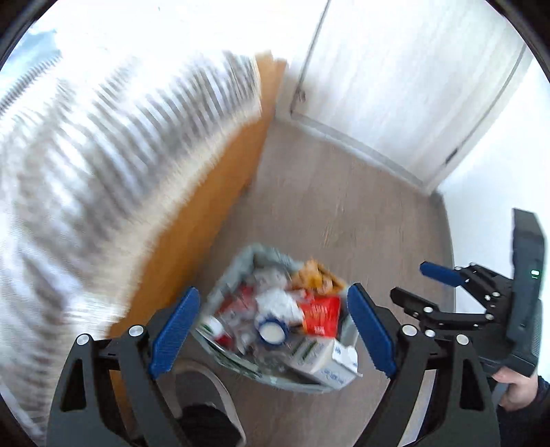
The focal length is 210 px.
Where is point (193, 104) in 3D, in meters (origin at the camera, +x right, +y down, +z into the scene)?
(-0.072, -0.115, 0.159)

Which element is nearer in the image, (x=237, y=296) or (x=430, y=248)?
(x=237, y=296)

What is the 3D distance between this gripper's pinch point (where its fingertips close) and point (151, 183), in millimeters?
118

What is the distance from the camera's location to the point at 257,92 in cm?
27.4

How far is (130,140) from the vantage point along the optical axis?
113 millimetres

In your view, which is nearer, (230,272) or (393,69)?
(230,272)

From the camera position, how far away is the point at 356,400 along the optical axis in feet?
1.37

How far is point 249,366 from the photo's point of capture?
265 millimetres

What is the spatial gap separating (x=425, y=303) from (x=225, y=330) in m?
0.29

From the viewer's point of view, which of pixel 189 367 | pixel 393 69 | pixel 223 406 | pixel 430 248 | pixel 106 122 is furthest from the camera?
pixel 430 248

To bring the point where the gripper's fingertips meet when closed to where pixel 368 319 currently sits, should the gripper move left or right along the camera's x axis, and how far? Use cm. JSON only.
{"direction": "right", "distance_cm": 4.3}

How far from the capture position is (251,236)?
59.7 cm

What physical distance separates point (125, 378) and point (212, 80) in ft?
0.79

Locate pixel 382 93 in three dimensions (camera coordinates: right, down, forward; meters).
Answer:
(0.447, -0.561, 0.641)

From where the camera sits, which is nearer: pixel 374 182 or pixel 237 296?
pixel 237 296

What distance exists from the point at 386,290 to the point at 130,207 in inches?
27.87

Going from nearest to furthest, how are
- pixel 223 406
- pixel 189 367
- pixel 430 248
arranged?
pixel 223 406 → pixel 189 367 → pixel 430 248

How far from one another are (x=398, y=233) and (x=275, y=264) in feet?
2.03

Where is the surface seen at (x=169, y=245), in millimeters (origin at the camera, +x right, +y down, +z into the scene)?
(-124, 17, 233)

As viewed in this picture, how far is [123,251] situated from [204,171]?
4.80 inches

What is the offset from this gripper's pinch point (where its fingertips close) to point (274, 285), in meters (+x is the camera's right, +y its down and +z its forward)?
(0.004, 0.060, 0.229)

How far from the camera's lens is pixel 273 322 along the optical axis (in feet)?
1.07

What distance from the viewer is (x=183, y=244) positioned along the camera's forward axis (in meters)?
0.28

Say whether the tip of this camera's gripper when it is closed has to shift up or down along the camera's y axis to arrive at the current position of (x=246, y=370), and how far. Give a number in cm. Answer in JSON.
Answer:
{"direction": "down", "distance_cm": 17.0}

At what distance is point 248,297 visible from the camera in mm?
349

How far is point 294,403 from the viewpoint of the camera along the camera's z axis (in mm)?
396

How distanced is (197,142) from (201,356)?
44.7cm
